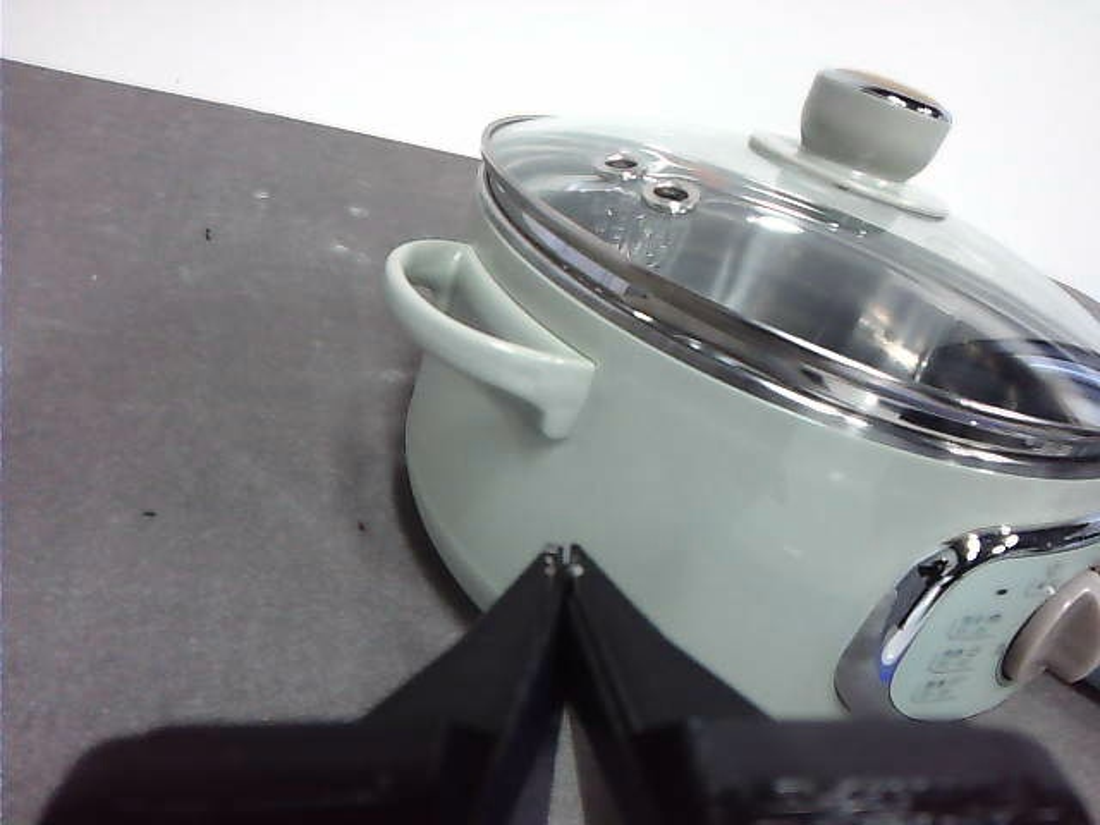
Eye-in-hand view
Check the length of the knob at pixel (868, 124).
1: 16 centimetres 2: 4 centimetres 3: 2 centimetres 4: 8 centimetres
2
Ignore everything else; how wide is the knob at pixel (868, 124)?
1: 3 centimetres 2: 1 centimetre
1
